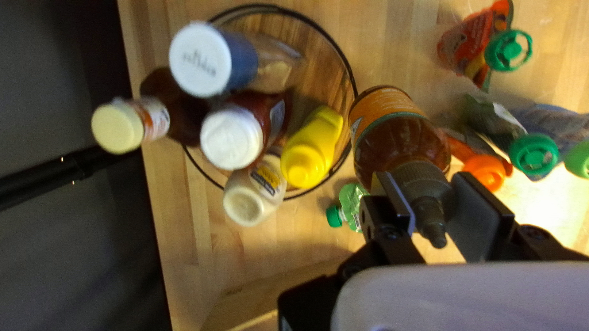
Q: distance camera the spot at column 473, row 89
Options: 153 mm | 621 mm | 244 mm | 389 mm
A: 389 mm
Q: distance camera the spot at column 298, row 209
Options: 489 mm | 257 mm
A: 489 mm
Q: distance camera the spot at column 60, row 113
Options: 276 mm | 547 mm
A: 547 mm
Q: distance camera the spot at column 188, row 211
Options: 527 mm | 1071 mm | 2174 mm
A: 527 mm
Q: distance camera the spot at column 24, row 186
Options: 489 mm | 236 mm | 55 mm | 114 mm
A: 489 mm
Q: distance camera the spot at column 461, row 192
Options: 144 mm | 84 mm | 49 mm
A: 144 mm
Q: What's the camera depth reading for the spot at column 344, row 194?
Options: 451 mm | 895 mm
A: 451 mm
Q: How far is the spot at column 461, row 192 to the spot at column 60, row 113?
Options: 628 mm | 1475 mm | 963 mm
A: 628 mm
